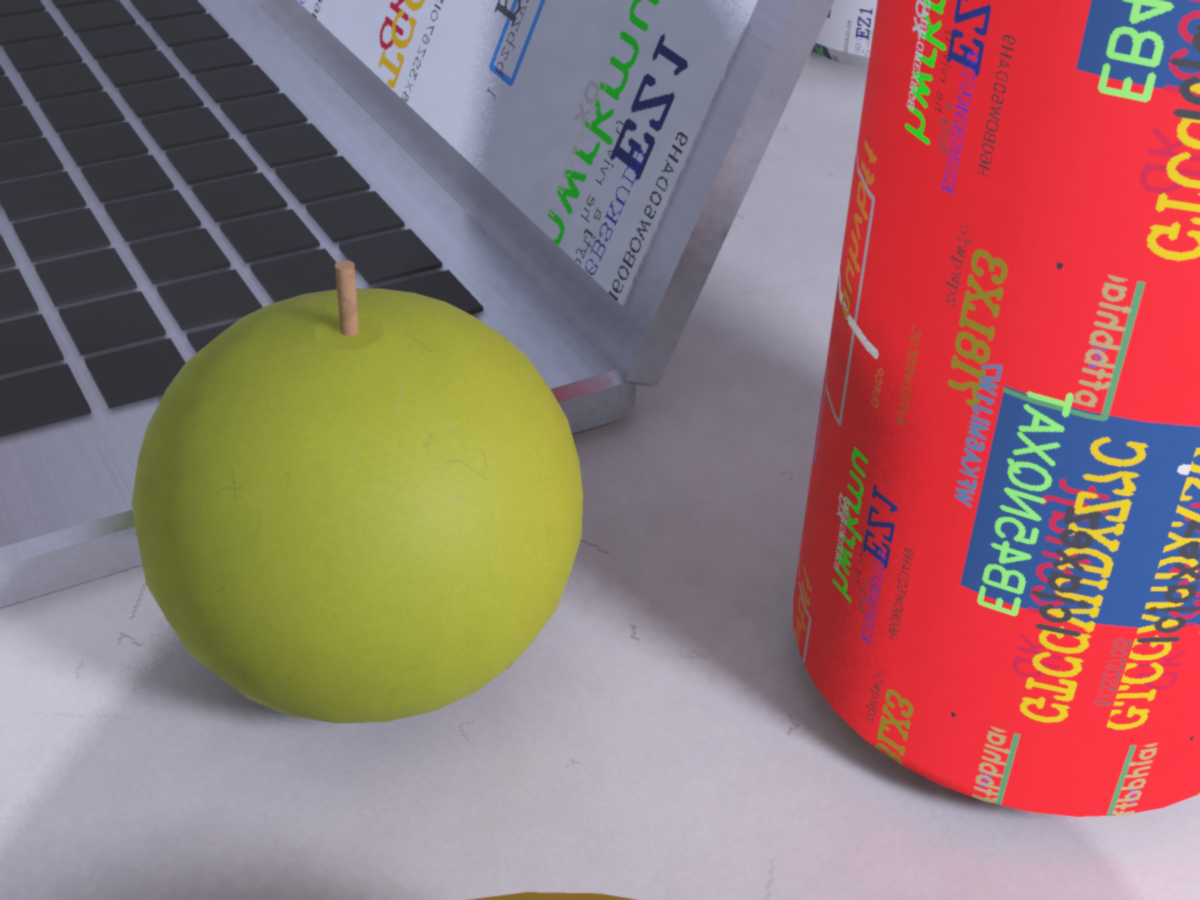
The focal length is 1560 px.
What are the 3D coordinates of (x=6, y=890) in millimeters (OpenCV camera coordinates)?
(-79, 58, 207)

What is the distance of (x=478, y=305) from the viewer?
30.4 cm

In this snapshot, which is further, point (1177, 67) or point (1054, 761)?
point (1054, 761)

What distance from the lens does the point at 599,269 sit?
0.297 m

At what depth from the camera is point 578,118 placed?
1.005 ft

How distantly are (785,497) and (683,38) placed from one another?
0.085 metres

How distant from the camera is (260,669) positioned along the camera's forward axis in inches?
8.10

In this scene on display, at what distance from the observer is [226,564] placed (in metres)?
0.200

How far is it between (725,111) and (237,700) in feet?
0.423

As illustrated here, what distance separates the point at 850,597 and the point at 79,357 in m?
0.153

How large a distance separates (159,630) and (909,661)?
117mm

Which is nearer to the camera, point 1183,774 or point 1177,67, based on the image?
point 1177,67

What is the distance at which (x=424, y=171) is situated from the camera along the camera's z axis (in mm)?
352

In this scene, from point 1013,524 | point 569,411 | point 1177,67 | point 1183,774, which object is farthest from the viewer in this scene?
point 569,411

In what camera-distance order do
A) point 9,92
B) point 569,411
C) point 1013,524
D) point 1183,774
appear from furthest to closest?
point 9,92
point 569,411
point 1183,774
point 1013,524

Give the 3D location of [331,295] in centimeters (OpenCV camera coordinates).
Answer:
(-3.8, -2.2, 22.1)

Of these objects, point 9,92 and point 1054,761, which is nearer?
point 1054,761

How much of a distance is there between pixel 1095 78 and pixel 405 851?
133 mm

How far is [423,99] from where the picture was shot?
0.354 m

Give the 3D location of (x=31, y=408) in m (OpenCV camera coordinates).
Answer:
(-0.099, -0.007, 0.272)

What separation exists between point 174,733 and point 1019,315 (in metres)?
0.135

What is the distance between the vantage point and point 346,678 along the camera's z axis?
205 millimetres

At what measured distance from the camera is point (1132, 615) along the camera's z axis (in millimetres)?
193
